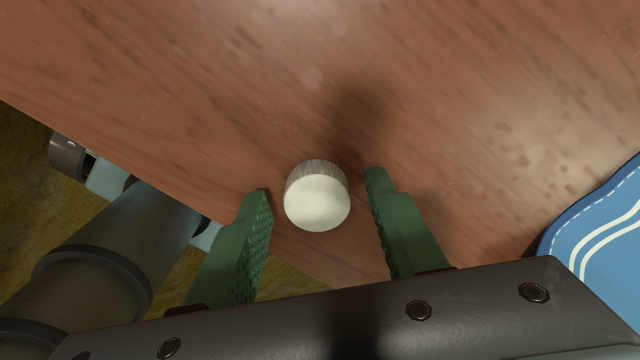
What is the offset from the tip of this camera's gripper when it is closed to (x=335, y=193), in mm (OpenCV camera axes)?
(9, -2, -11)

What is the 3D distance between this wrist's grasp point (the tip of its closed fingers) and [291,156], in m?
0.02

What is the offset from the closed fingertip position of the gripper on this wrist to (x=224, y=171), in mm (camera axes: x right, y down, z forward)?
(-49, -13, 4)

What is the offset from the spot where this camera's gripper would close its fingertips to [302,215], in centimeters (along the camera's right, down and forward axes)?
(-0.7, 0.9, -0.5)

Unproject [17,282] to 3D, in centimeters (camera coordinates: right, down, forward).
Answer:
(-130.3, 44.2, 126.7)

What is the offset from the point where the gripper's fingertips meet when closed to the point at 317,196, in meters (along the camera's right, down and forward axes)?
(0.000, 0.000, -0.010)

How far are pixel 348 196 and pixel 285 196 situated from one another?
0.03 m

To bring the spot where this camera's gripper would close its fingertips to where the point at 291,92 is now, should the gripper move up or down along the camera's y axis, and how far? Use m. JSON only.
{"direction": "up", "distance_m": 0.049}

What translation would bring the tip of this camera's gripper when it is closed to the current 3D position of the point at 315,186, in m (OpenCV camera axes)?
(-0.001, -0.005, -0.013)

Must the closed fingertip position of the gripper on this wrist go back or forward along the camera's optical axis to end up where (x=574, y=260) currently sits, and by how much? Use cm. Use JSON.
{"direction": "forward", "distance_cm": 2.6}

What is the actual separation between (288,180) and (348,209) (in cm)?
3.4

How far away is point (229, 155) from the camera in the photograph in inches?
6.01

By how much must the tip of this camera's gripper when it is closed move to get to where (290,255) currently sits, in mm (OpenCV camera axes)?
(-17, 39, 30)

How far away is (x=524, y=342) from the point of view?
0.05 m

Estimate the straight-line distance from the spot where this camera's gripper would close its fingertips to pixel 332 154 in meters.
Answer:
0.02

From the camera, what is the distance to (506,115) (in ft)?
0.47

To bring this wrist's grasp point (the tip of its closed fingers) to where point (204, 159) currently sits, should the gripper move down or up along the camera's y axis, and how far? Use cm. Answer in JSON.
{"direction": "up", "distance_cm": 1.9}

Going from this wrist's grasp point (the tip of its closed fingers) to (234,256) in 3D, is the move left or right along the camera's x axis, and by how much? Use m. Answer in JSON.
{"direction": "left", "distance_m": 0.029}

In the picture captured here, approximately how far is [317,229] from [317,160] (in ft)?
0.12

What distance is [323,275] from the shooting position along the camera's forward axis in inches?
7.50
